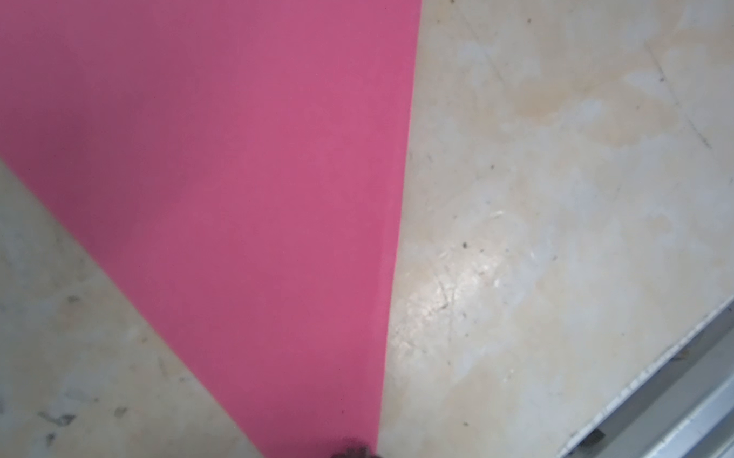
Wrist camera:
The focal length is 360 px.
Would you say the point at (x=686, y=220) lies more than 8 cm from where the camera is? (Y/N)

Y

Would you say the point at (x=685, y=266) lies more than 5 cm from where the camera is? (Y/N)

Y

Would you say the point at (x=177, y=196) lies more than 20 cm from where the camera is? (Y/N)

N

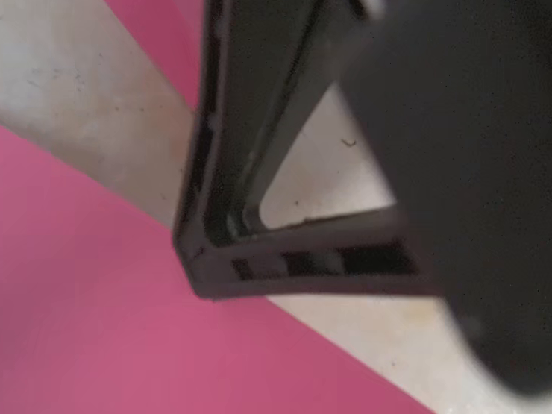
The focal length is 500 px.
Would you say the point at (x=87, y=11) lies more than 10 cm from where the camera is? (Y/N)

Y

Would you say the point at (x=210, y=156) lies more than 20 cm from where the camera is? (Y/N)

N

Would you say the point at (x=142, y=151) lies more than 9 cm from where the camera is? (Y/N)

Y

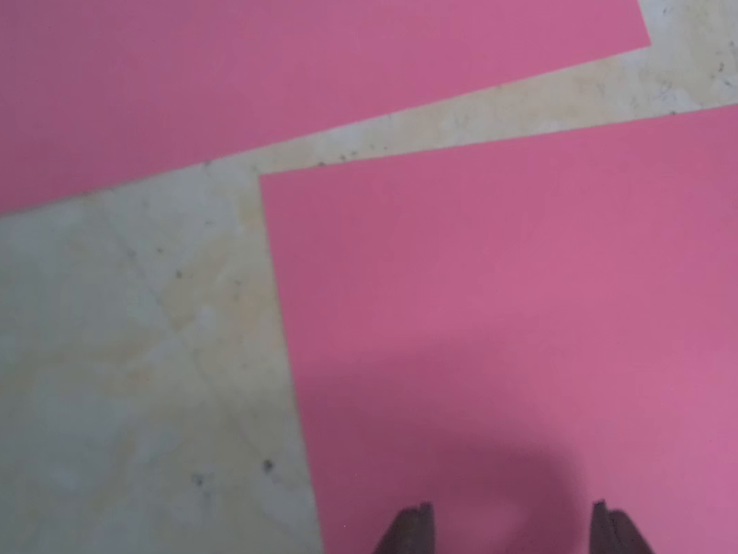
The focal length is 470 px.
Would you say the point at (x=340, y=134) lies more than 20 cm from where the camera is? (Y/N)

N

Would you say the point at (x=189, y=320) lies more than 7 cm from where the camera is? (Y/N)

Y

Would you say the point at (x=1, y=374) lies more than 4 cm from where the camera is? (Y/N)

Y

